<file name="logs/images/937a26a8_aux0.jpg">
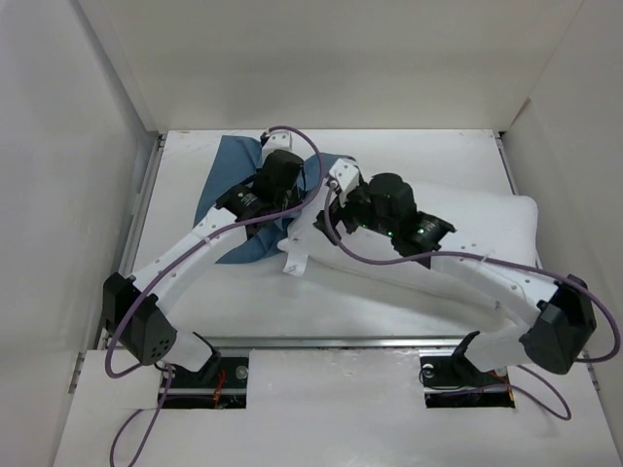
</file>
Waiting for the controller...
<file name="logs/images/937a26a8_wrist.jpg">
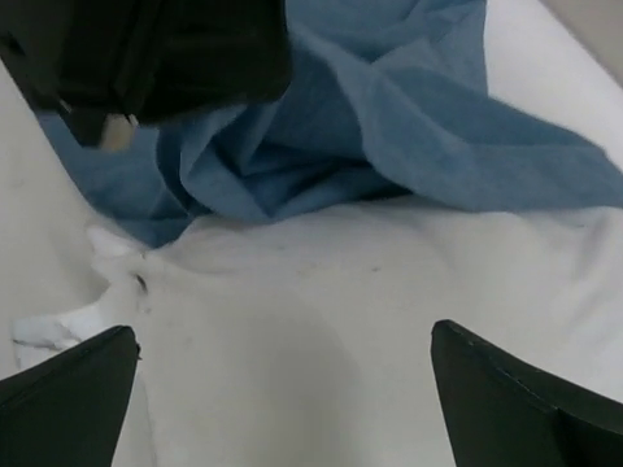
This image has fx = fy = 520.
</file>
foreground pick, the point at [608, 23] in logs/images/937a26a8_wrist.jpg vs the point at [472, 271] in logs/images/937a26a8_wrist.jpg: the point at [472, 271] in logs/images/937a26a8_wrist.jpg
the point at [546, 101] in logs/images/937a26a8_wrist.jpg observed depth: 50.8 centimeters
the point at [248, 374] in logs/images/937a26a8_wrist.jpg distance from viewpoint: 21.8 centimeters
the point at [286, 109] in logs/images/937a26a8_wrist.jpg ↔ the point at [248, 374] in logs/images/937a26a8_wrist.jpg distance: 11.5 centimeters
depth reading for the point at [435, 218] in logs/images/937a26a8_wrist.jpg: 24.4 centimeters
